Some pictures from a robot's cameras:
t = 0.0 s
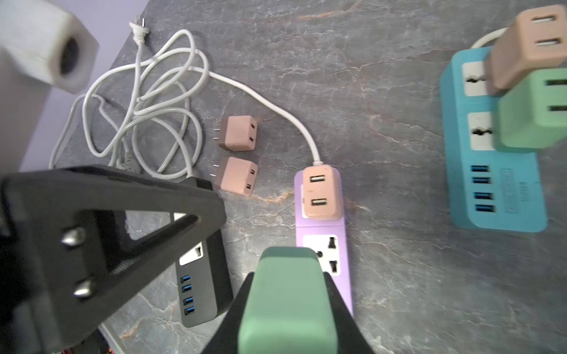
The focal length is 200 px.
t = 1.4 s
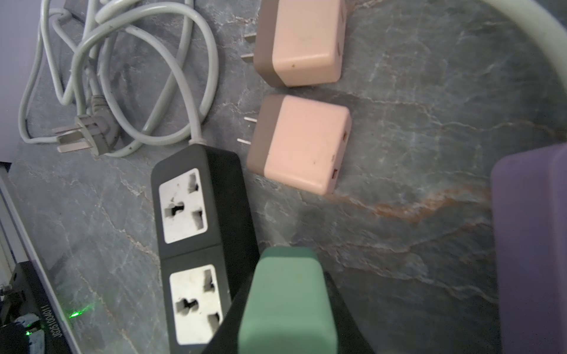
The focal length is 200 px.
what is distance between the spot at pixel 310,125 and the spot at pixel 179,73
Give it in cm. roughly 11.9 cm
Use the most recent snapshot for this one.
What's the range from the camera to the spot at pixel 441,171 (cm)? roughly 9.3 cm
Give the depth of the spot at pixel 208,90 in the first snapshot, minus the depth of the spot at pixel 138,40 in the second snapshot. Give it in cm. 13.0 cm
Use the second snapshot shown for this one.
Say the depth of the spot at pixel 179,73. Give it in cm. roughly 15.0 cm
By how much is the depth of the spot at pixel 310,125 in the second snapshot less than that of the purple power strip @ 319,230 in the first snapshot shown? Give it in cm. 10.4 cm
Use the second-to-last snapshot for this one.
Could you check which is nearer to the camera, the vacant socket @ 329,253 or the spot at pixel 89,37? the spot at pixel 89,37
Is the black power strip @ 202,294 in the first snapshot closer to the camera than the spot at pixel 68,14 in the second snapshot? yes
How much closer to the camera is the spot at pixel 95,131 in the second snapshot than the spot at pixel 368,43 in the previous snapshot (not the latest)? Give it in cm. 8.9 cm
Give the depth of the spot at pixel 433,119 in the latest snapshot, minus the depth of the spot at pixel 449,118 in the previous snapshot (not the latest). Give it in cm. -10.2 cm
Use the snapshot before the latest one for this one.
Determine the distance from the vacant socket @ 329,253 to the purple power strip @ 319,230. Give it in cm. roughly 2.2 cm
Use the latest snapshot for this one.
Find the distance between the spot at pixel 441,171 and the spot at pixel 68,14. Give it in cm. roughly 45.2 cm
